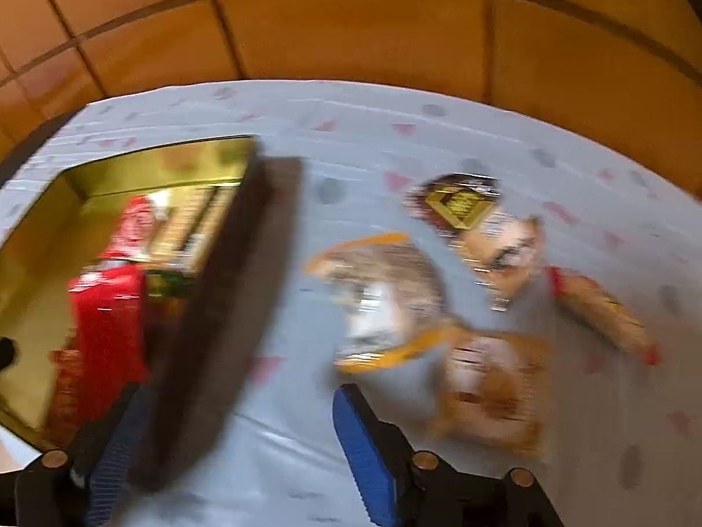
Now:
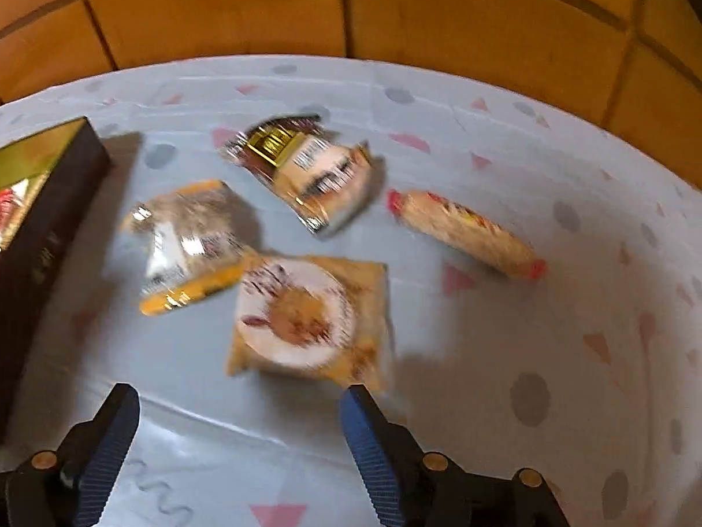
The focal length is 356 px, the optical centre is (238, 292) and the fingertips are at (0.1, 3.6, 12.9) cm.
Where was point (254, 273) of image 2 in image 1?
[462, 348]
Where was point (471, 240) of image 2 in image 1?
[612, 325]
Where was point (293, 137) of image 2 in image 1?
[478, 203]
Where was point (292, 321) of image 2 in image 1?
[495, 398]
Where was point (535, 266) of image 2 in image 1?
[651, 350]
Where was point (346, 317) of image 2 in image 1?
[528, 394]
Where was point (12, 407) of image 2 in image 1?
[170, 450]
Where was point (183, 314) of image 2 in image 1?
[373, 375]
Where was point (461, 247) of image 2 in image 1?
[601, 328]
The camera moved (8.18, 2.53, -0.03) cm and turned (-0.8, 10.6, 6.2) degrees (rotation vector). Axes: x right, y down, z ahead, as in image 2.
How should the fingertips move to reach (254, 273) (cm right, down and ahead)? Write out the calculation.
Same point in image 1: (462, 348)
Lens distortion: too large to triangulate
Depth ≈ 17.7 cm
Right of the camera = (x - centre x) × depth / focal length = (254 - 238) × 17.7 / 356 = 0.8 cm
Down from the camera = (y - centre y) × depth / focal length = (273 - 292) × 17.7 / 356 = -0.9 cm
From the fingertips = (right, down, depth) - fingertips = (0.8, -0.9, 17.7) - (0.1, 3.6, 12.9) = (0.7, -4.5, 4.8) cm
Between the fingers? no
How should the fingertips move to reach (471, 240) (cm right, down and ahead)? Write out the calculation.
Same point in image 1: (612, 325)
Lens distortion: too large to triangulate
Depth ≈ 17.7 cm
Right of the camera ≈ 13.9 cm
Down from the camera ≈ -3.1 cm
From the fingertips = (right, down, depth) - fingertips = (13.9, -3.1, 17.7) - (0.1, 3.6, 12.9) = (13.8, -6.7, 4.8) cm
Between the fingers? no
